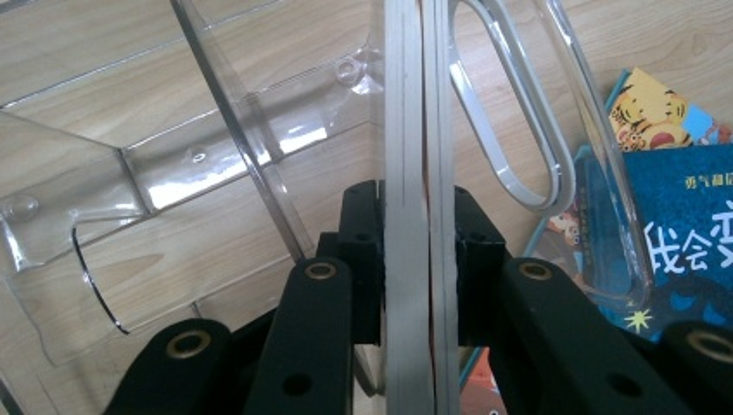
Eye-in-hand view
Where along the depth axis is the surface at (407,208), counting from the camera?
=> roughly 7.6 cm
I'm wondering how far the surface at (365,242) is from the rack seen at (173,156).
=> roughly 18.3 cm
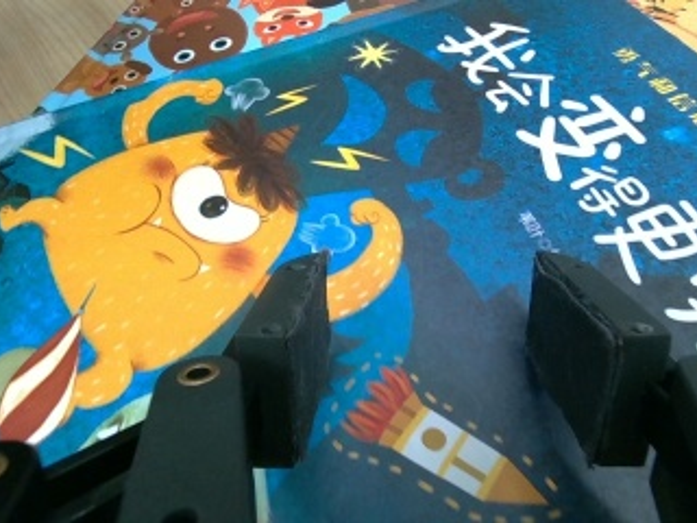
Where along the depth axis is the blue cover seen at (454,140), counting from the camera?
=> roughly 14.4 cm
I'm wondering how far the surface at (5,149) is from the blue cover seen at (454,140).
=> roughly 15.2 cm
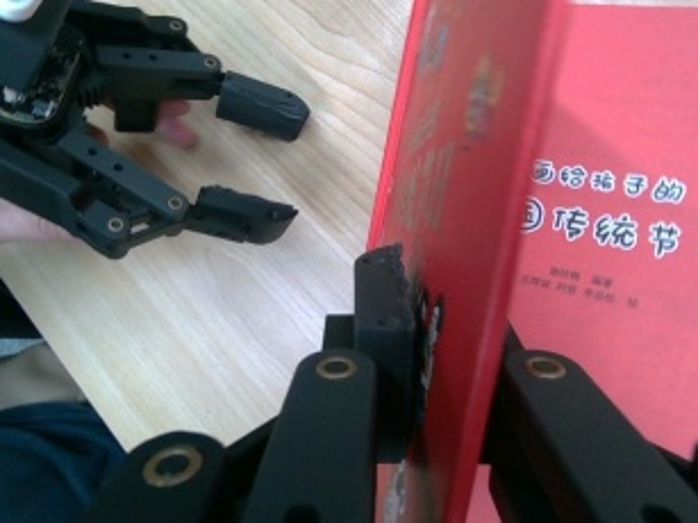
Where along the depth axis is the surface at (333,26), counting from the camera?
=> roughly 23.6 cm
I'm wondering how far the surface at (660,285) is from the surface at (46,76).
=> roughly 23.2 cm
